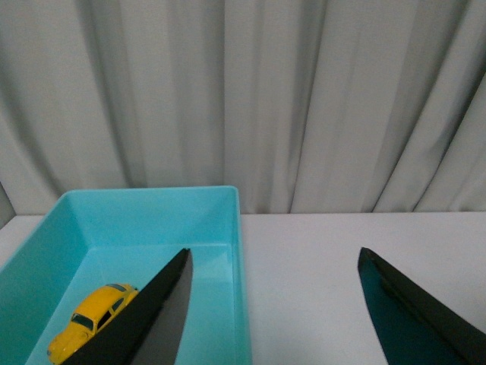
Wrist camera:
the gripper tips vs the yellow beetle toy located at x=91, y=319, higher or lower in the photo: Higher.
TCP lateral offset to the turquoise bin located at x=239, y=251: Left 1.2 cm.
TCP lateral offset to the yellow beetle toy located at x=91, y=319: Left 16.6 cm.
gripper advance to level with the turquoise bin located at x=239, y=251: 16.3 cm.
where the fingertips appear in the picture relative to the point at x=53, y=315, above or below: Above.
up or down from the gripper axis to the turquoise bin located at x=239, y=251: Down.
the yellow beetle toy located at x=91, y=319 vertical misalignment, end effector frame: Down 20.7 cm.
